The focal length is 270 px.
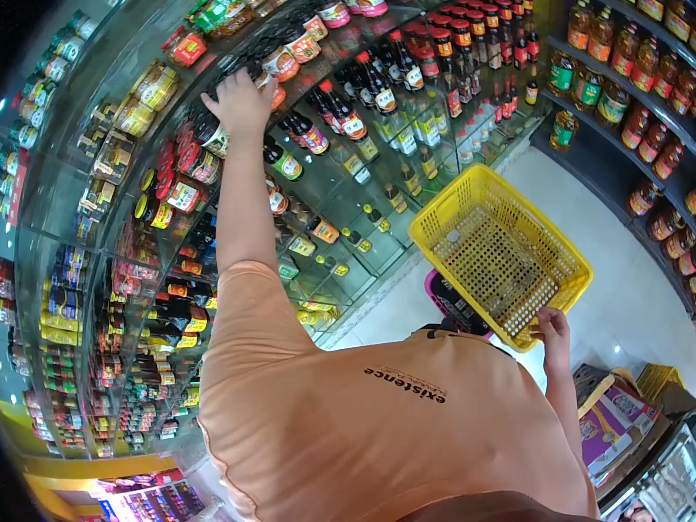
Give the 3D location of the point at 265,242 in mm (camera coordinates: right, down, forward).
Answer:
(-128, -28, 399)

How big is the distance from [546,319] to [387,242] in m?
1.059

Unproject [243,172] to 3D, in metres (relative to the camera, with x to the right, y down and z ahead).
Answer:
(-0.166, -0.138, 0.381)

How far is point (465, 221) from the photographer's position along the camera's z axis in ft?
3.549

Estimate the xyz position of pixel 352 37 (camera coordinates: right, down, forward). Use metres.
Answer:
(-0.008, -0.626, 0.553)

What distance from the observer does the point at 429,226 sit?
93.0 cm

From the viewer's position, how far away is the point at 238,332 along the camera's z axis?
26.2 centimetres

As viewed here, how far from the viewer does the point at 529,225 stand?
774 mm

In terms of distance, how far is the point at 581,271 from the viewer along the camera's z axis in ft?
2.000

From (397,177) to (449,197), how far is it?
1.312ft

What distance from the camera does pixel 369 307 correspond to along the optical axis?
1.654m

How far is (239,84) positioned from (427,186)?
1.212 meters

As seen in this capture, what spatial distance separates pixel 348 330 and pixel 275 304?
141.7 centimetres

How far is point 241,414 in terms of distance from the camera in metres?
0.183

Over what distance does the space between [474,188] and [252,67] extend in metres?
0.865

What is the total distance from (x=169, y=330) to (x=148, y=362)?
0.393 meters

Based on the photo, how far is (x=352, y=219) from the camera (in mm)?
1475

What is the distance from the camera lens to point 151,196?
21.52 inches

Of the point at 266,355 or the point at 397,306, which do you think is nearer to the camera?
the point at 266,355
